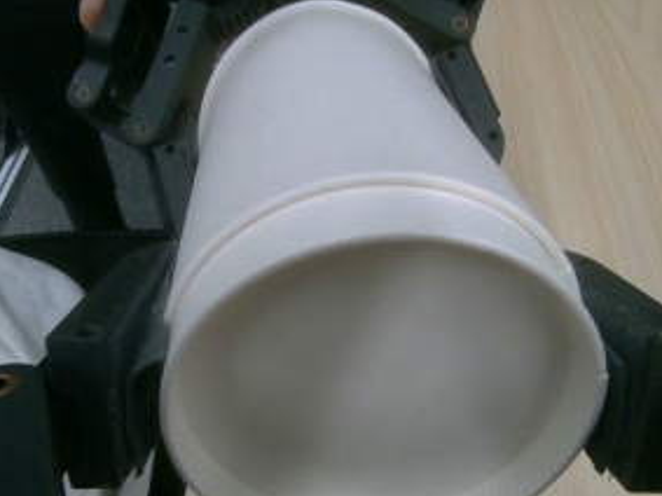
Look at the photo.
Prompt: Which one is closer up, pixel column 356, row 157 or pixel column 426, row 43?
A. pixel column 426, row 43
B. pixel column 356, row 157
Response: B

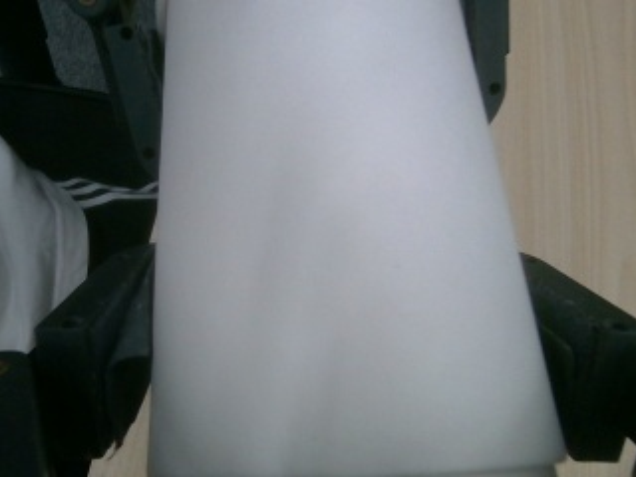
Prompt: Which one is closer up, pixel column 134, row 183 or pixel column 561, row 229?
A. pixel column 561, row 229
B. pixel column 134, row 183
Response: A

